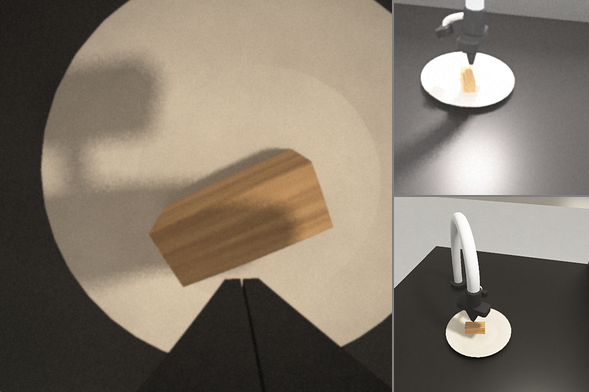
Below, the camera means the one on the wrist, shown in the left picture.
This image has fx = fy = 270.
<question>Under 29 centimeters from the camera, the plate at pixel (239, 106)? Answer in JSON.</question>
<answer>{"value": true}</answer>
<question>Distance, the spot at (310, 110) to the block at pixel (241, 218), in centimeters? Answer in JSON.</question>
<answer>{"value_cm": 7.4}</answer>
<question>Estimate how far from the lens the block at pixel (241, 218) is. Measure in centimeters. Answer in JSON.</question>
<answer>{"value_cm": 12.0}</answer>
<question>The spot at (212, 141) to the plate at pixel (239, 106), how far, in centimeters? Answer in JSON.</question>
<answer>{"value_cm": 2.4}</answer>
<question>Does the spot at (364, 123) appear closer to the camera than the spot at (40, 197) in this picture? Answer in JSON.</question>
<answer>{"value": true}</answer>
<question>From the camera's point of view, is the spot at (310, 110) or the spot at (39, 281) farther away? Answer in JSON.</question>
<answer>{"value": "spot at (39, 281)"}</answer>
